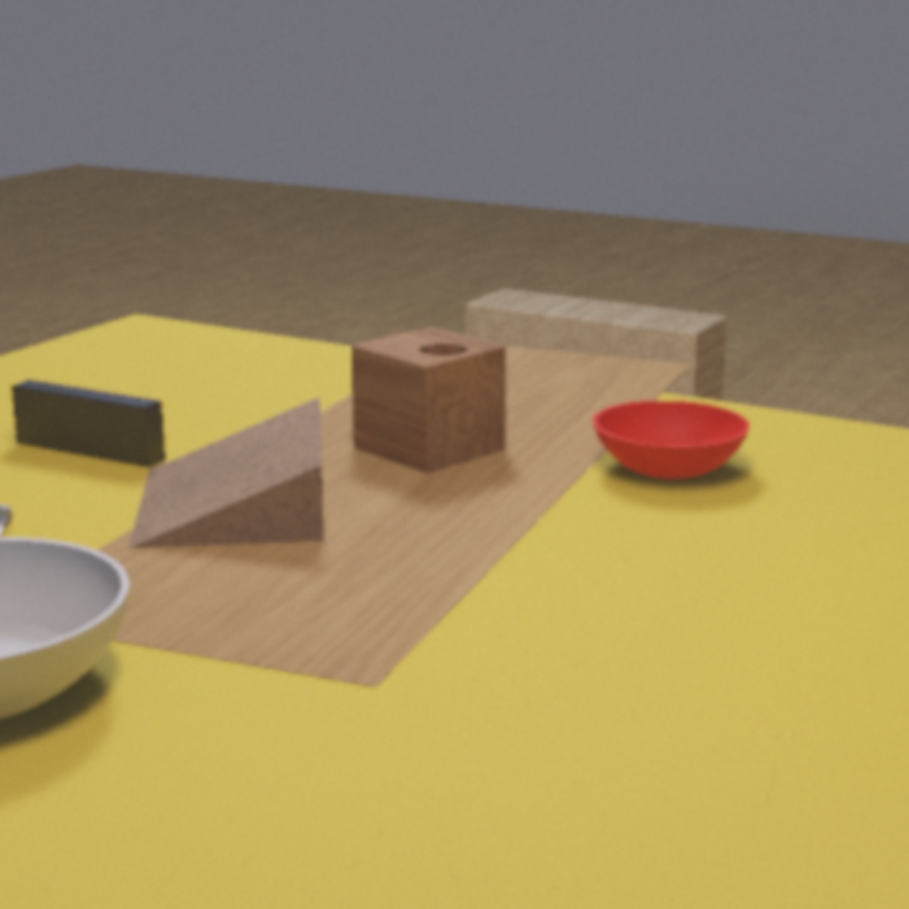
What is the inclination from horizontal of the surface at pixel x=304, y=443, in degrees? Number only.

23

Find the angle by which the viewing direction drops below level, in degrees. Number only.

18

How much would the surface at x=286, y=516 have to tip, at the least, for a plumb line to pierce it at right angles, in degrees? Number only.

90

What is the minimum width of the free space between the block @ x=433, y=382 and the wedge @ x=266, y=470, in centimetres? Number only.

3

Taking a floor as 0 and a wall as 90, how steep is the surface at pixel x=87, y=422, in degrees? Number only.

90

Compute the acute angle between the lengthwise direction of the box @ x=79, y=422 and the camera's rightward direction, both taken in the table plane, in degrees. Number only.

28

